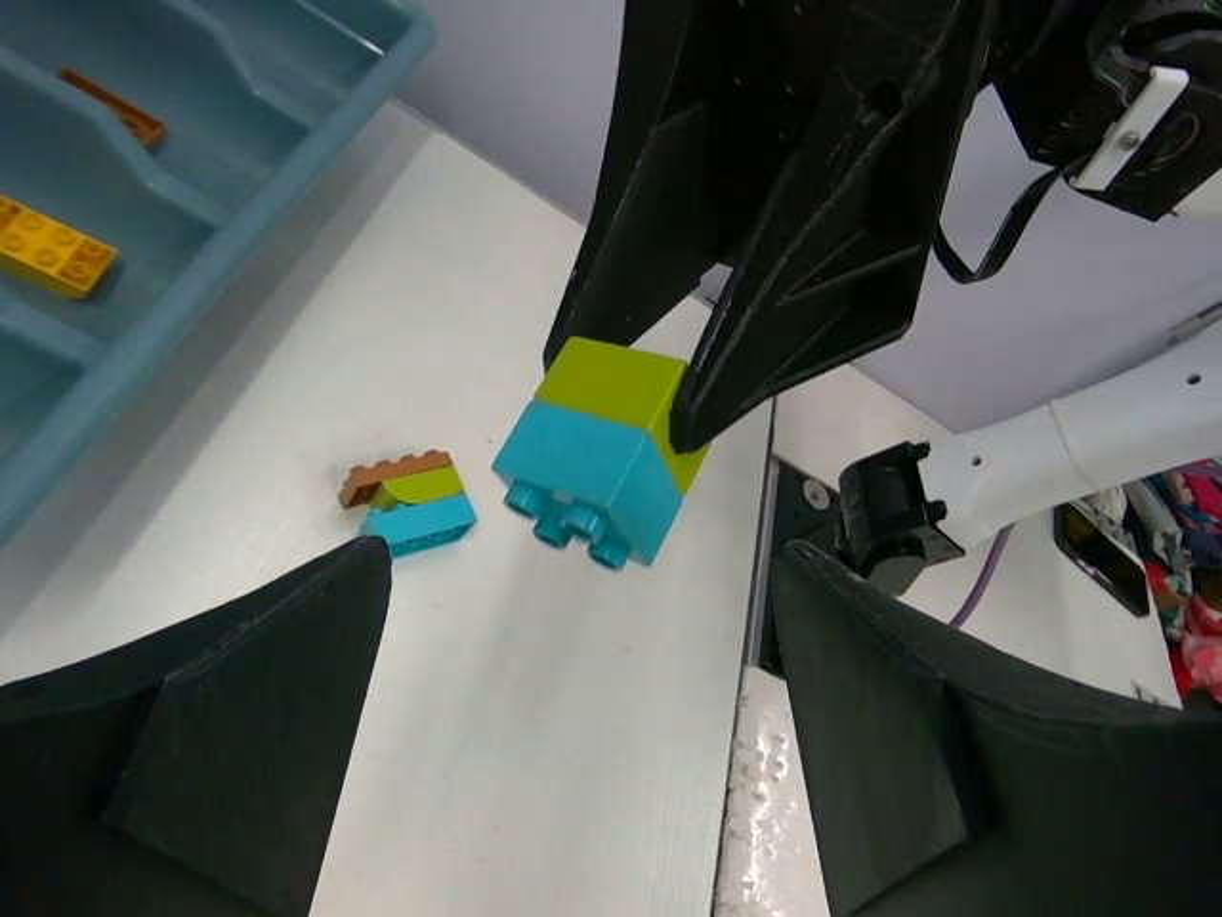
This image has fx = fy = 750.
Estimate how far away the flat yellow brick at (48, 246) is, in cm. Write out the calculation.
True span ≈ 3.6 cm
Opposite edges: (33, 281), (60, 222)
Span in the image = sqrt((60 - 33)^2 + (281 - 222)^2) = 65 px
Distance from the camera = focal length * true span / span in the image = 750 * 3.6 / 65 = 41.5 cm
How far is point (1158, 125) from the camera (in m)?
0.227
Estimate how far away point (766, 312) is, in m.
0.162
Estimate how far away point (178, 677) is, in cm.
8.0
